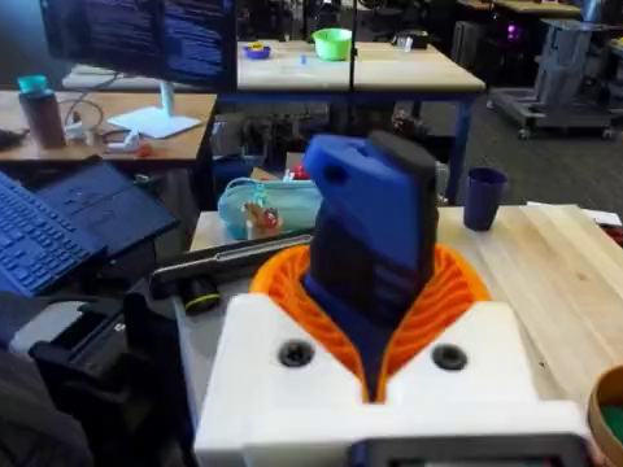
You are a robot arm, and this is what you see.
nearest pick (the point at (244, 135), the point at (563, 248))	The point at (563, 248)
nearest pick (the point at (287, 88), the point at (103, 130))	The point at (103, 130)
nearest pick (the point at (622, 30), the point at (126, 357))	The point at (126, 357)
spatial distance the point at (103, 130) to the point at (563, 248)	1.03 metres
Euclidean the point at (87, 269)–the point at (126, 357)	0.41 metres
